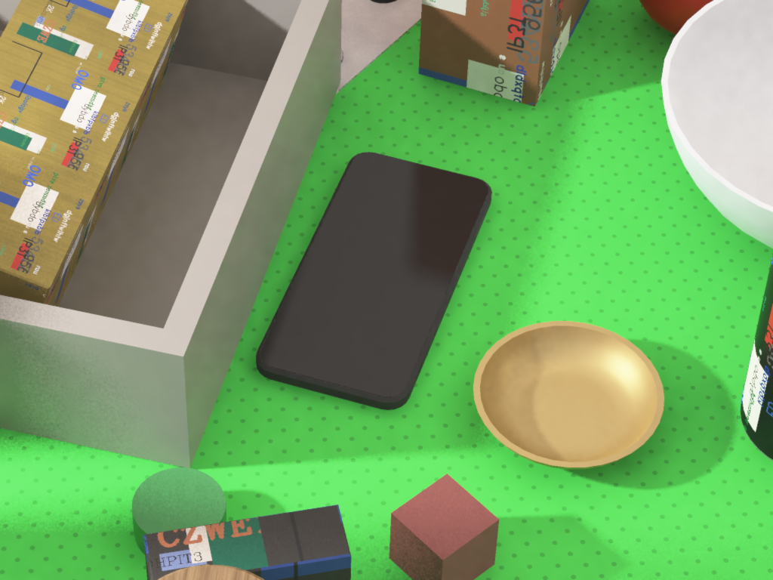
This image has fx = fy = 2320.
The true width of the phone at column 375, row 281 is 2.9 inches.
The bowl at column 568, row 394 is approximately 3.3 inches in width.
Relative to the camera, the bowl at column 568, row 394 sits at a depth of 41.2 inches.
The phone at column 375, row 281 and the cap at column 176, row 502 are 6.4 inches apart.
